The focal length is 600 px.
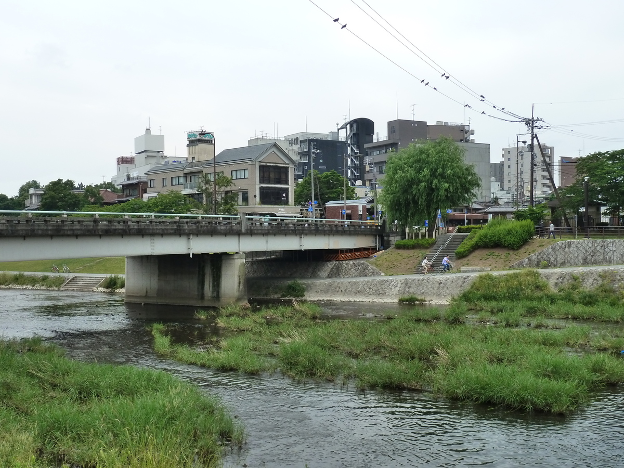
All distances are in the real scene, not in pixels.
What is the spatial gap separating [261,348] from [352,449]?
1234cm

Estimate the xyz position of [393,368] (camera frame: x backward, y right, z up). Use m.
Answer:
(-21.17, 2.89, -4.79)

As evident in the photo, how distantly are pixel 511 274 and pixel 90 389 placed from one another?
33.1 metres

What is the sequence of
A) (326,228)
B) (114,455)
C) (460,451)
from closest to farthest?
(114,455), (460,451), (326,228)

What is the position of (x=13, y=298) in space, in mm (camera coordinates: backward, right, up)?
(-57188, -28623, -6203)

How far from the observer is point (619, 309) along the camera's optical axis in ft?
114

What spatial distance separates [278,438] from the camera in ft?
53.0

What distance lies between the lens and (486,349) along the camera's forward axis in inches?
909

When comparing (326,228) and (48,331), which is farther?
(326,228)

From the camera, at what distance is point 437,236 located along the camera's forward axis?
62.5 metres

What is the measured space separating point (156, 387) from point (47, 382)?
4120 millimetres

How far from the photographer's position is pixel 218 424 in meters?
15.9

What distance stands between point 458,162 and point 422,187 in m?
5.50

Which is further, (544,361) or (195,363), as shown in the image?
(195,363)

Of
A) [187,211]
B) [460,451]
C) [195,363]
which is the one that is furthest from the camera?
[187,211]

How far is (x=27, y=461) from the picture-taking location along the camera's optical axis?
40.2 ft

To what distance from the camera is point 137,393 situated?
18.3 m

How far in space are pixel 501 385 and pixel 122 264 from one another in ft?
209

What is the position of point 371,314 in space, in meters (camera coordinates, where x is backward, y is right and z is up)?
(-39.88, 3.98, -5.40)

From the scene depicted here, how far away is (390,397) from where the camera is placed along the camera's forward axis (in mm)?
19781

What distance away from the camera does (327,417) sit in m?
17.8

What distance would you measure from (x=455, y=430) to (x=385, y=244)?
51.0 m

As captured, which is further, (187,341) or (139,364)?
(187,341)
